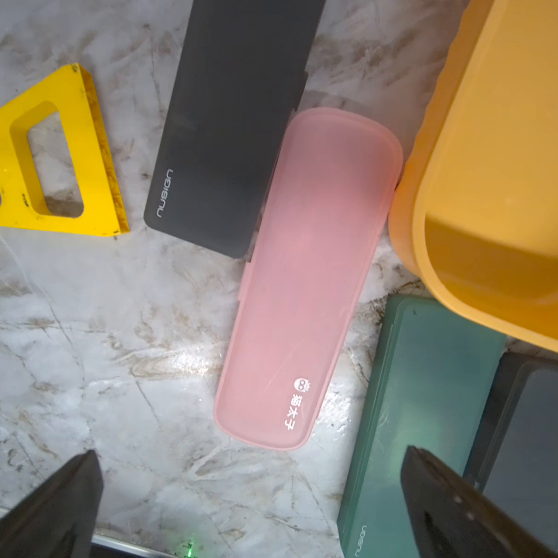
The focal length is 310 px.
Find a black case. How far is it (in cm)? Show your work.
Location: (229, 122)
Endpoints: (169, 103), (285, 130)
Apparent size = sqrt((285 - 169)**2 + (130 - 103)**2) = 119 px
True size ~ 6.8 cm
Depth = focal length * true size / apparent size = 310 * 6.8 / 119 = 17.7 cm
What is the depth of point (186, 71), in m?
0.175
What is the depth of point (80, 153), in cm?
19.6
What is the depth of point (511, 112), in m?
0.192
